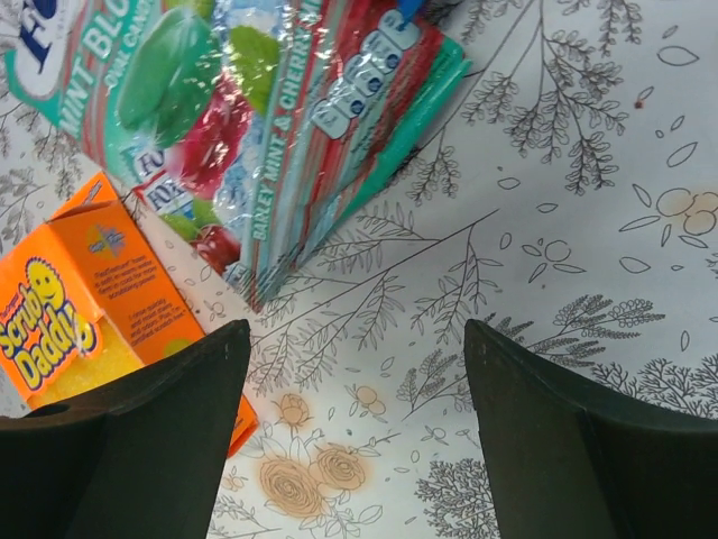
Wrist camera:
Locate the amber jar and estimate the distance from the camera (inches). I don't see any amber jar in this image.
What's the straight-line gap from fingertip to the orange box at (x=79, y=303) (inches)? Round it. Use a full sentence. Measured from the fingertips, the orange box at (x=79, y=303) is 5 inches away.
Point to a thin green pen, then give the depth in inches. The camera can't see the thin green pen from here.
